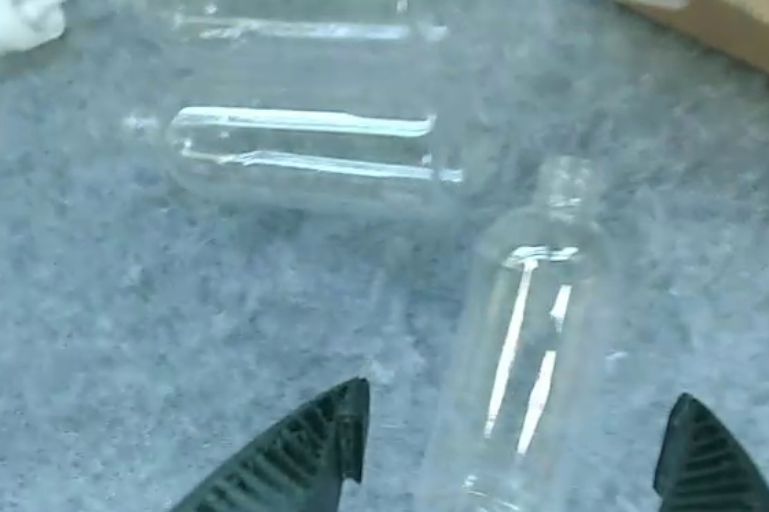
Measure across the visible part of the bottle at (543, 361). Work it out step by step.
True span ≈ 4.5 cm
Edge pixels: (455, 339), (595, 374)
Span in pixels = √((595 − 455)² + (374 − 339)²) = 144 px
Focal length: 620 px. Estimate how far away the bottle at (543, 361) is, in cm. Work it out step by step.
Depth = focal length × true span ÷ span in pixels = 620 × 4.5 ÷ 144 = 19.4 cm
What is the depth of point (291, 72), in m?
0.218
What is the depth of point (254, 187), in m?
0.224
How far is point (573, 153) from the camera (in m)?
0.190
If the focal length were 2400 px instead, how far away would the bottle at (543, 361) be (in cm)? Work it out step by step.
Depth = focal length × true span ÷ span in pixels = 2400 × 4.5 ÷ 144 = 75.0 cm
